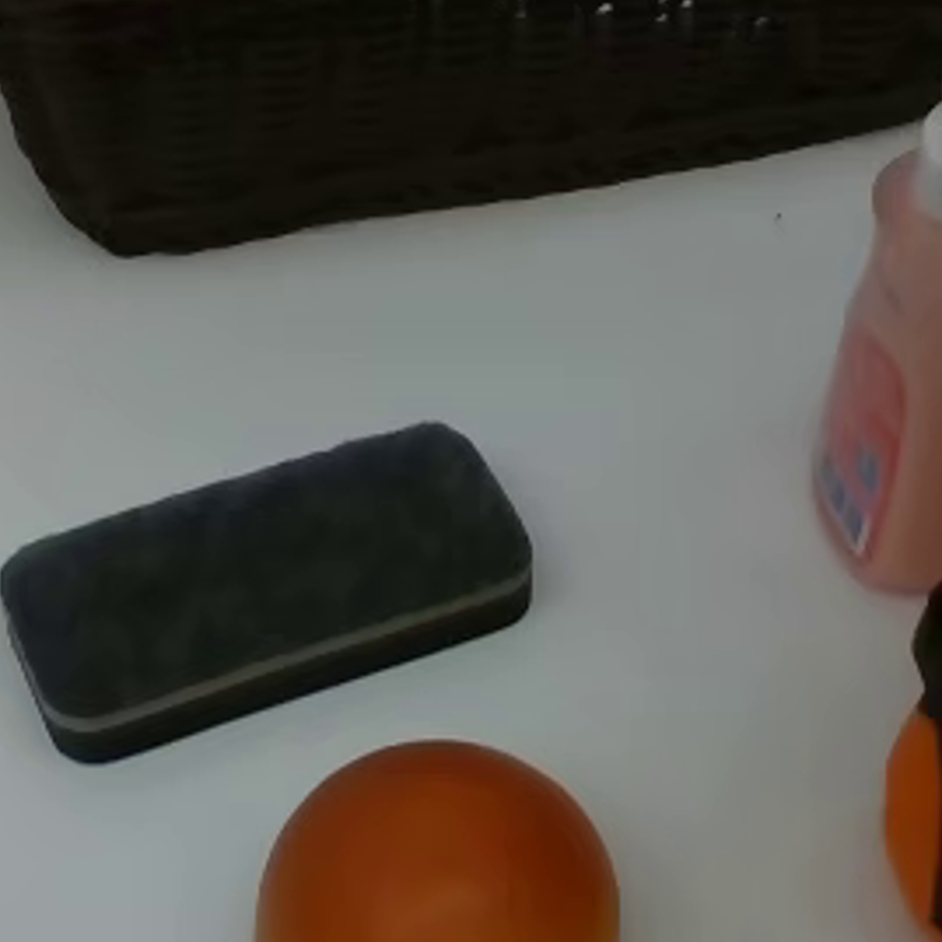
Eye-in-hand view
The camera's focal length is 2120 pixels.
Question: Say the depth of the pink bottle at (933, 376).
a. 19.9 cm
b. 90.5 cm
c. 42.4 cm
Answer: c.

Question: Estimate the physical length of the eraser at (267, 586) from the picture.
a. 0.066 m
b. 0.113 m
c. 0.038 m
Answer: b.

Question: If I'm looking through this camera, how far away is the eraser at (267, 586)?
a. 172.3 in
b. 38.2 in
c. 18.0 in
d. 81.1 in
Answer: c.

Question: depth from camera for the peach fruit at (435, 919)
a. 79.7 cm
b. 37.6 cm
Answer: b.

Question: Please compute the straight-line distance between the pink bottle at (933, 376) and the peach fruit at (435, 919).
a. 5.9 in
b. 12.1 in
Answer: a.

